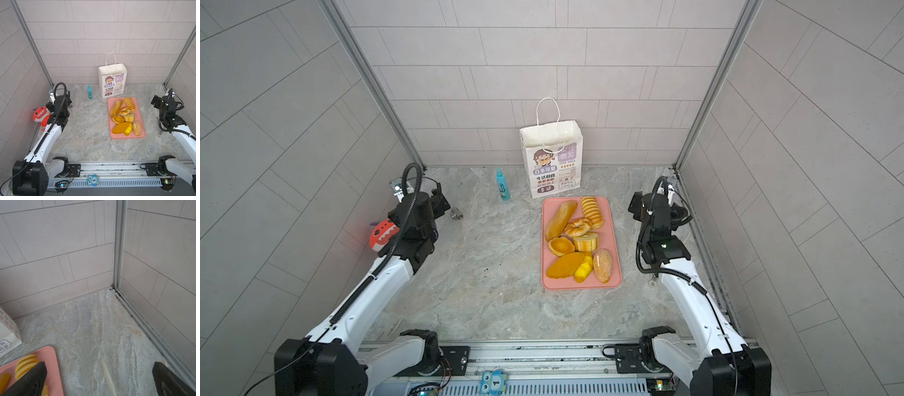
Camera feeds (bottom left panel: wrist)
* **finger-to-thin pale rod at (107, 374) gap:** 26.2 cm
